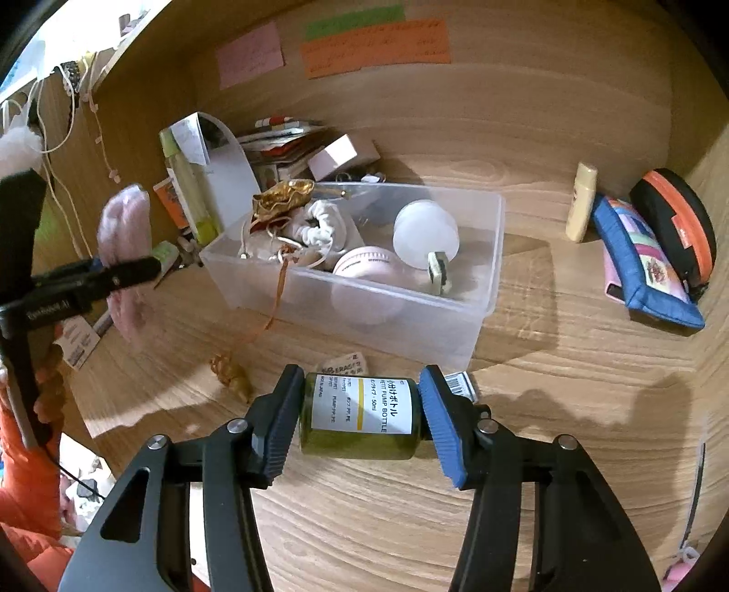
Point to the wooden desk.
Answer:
(546,364)

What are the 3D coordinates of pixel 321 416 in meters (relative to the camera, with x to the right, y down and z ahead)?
(-0.015, 0.044, 0.102)

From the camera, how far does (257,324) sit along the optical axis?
0.269 m

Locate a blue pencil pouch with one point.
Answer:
(646,269)

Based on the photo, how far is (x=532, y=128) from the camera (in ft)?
0.823

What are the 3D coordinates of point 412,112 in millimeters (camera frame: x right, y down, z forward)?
(68, -251, 304)

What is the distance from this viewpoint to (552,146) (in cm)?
25.2

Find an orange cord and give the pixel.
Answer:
[278, 296]

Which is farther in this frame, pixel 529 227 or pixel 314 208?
pixel 529 227

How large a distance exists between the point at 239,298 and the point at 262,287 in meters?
0.057

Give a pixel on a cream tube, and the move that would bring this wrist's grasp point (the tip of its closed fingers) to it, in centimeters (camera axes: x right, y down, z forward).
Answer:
(581,200), offset (26.0, -15.7, 11.0)

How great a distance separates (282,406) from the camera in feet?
0.291

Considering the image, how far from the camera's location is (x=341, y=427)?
0.326 ft

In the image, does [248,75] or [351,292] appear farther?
[248,75]

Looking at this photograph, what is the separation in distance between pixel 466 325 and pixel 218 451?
141 mm

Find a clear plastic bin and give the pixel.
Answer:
(482, 313)

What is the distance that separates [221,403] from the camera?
0.683 ft

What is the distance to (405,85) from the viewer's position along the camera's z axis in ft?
0.916

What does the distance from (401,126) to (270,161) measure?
180 mm

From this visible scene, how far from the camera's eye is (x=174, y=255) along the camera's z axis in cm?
39.2

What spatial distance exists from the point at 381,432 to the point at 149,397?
10.30 inches

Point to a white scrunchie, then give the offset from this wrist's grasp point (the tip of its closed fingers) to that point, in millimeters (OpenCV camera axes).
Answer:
(323, 223), offset (-34, -107, 112)

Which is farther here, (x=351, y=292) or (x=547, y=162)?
(x=547, y=162)
